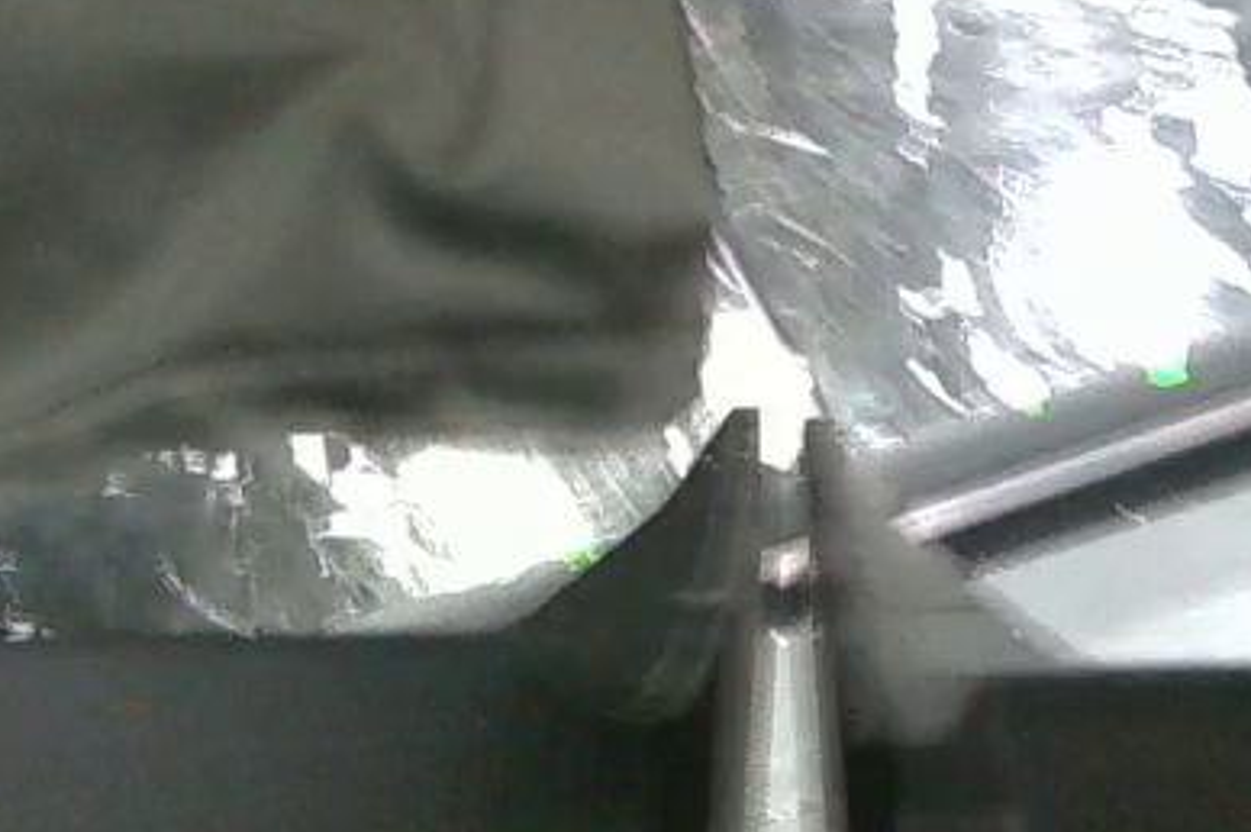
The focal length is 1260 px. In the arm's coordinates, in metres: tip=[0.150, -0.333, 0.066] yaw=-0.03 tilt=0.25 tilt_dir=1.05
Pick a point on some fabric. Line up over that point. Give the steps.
Fabric: at (227, 59)
Spot straight below the gripper: (747, 183)
Offset right in the picture ≈ -0.067 m
Offset up in the picture ≈ 0.030 m
Picture right, in the arm's axes = (cos(yaw), sin(yaw)) = (cos(-0.03), sin(-0.03)) = (1.000, -0.030)
Picture up, in the arm's axes = (-sin(yaw), cos(yaw)) = (0.030, 1.000)
Move = offset right × picture right + offset up × picture up = -0.067 × (1.000, -0.030) + 0.030 × (0.030, 1.000) = (-0.066, 0.032) m
New position = tip + move = (0.150, -0.333) + (-0.066, 0.032) = (0.084, -0.301) m
Length of the move = √((-0.066)² + 0.032²) = 0.073 m
Lined up to begin with (within 0.02 m)? 0.073 ≥ 0.02, so no
